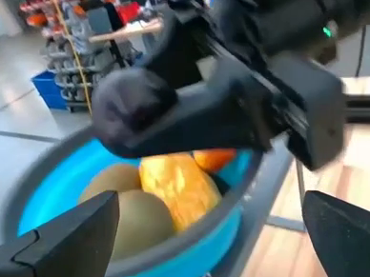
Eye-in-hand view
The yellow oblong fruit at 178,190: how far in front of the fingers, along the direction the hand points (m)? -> 0.106
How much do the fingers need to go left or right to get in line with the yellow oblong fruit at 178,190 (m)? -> 0.016 to the left
